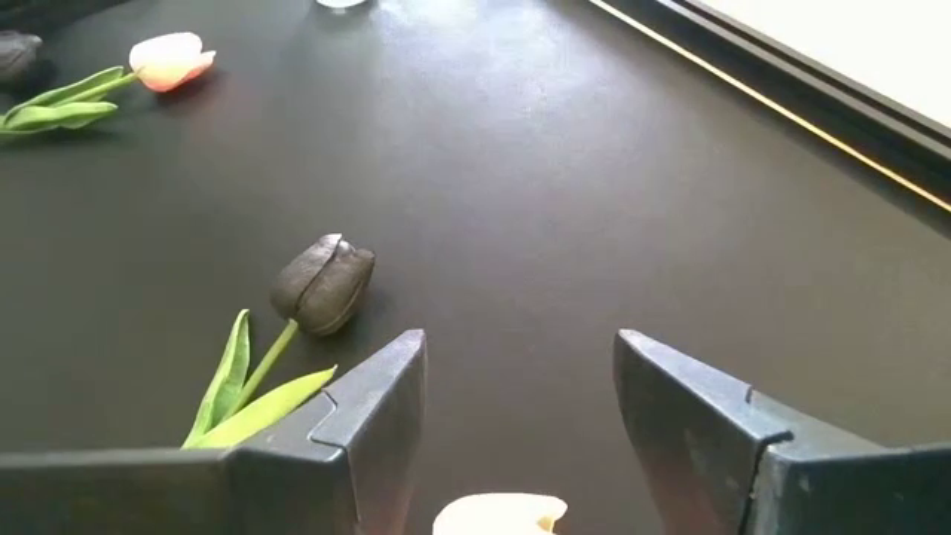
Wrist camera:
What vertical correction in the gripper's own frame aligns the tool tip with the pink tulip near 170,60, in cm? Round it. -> The up/down offset of the pink tulip near 170,60 from the tool axis, in the gripper frame, is 7 cm up.
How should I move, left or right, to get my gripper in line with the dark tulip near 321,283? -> It's left for the dark tulip near 321,283.
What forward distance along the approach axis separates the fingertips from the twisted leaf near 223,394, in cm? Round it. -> Roughly 7 cm.
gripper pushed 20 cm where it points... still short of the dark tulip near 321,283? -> nope
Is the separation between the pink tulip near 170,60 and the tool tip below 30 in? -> yep
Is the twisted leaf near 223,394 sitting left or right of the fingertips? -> From what I can see, left.
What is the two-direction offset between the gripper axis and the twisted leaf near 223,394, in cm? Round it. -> Move 12 cm to the left and 6 cm down.
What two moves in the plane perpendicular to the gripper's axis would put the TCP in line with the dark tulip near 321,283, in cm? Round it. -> The alignment correction needed for the dark tulip near 321,283 in the gripper's own frame is 8 cm to the left and 2 cm down.
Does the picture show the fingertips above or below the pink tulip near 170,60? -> The fingertips appear below the pink tulip near 170,60 in the picture.
